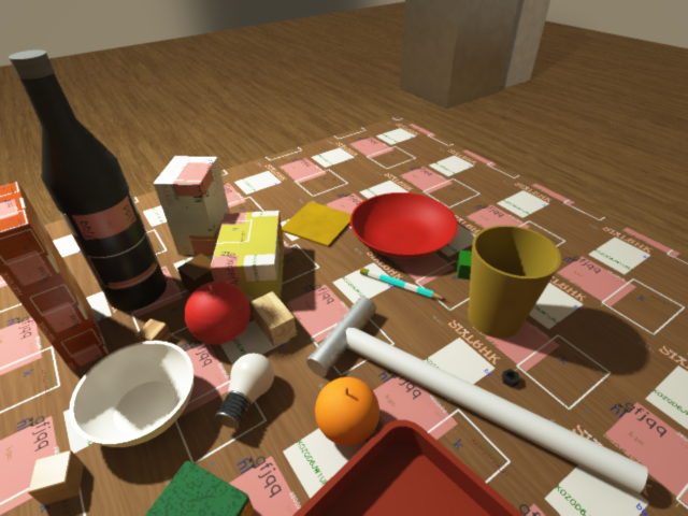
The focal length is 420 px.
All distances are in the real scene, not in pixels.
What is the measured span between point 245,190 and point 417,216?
31.7 centimetres

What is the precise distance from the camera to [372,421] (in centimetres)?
38.7

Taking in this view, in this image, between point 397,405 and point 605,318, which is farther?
point 605,318

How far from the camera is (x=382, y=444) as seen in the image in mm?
392

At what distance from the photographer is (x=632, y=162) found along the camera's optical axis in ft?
6.944

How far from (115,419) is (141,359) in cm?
6.4

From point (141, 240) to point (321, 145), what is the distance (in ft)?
1.620

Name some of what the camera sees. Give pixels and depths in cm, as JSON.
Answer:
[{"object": "block", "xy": [154, 332], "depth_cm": 49.3}, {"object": "pencil", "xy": [400, 284], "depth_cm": 56.9}, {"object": "cup", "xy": [504, 291], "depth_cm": 44.6}, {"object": "box", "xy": [251, 253], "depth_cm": 53.3}]

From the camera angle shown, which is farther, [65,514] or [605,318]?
[605,318]

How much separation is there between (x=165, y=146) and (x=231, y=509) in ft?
7.720

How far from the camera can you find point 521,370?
0.472m

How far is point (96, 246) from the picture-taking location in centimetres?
48.2

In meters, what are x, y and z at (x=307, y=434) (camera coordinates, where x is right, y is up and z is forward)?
(-0.036, -0.175, 0.419)

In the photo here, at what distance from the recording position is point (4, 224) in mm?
377

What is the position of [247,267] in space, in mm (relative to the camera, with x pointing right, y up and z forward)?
(-117, -11, 517)

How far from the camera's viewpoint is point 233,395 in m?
0.416

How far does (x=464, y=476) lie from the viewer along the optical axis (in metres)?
0.360

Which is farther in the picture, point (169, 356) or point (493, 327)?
point (493, 327)
